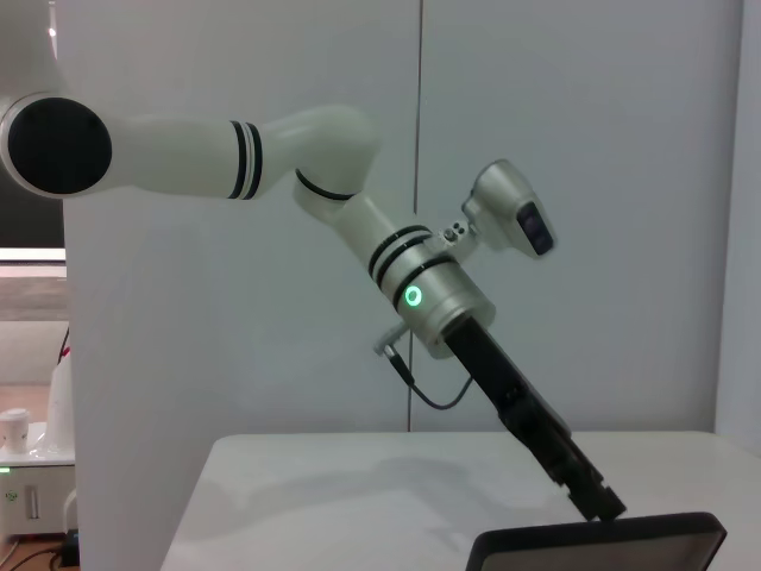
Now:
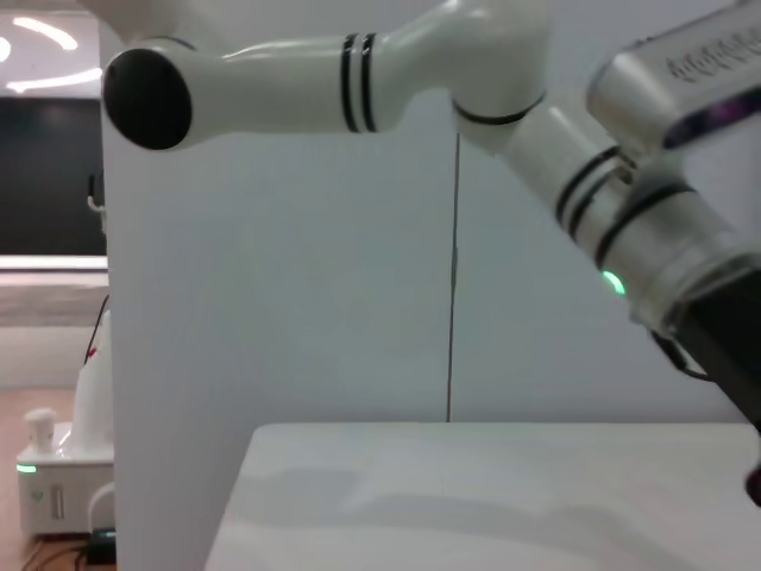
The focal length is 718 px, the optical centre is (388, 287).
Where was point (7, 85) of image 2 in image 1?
out of view
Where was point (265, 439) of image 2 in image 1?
[221, 450]
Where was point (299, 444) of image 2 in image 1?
[258, 454]
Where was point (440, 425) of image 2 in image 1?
[401, 432]
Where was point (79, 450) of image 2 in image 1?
[52, 450]
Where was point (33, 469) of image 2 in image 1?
[7, 470]
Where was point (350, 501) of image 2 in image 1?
[304, 514]
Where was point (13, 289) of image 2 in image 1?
out of view
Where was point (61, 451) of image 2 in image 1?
[35, 451]
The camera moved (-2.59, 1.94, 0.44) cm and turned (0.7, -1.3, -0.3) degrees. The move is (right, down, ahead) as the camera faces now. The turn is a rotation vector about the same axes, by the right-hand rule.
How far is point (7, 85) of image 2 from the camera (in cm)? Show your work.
Match in image 1: out of view, so can't triangulate
Depth by eye ≈ 422.8 cm
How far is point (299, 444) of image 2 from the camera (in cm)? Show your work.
Match in image 1: (258, 454)
Lens distortion: small
Without the rotation = (258, 454) rotated by (-0.7, 1.3, 0.3) degrees = (274, 462)
Parallax in x = 274 − 299 = -25 px
Pixels from centre = 274 − 388 = -114 px
Depth = (focal length × move right − pixels from centre × move ahead) / parallax = (718 × (-2.59) − (-114) × 0.44) / (-25) = (-1859.62 − (-50.16)) / (-25) = -1809.46 / (-25) = 72.4 cm
